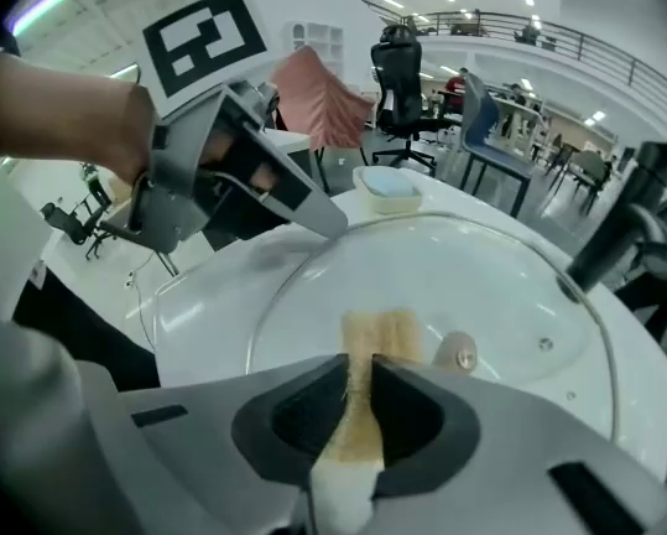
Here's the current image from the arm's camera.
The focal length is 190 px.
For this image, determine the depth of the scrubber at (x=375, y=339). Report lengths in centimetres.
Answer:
about 11.5cm
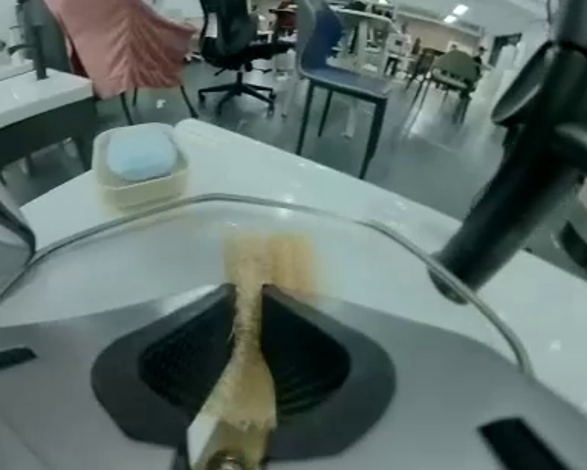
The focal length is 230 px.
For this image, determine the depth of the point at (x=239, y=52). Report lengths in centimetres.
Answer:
about 108.3cm
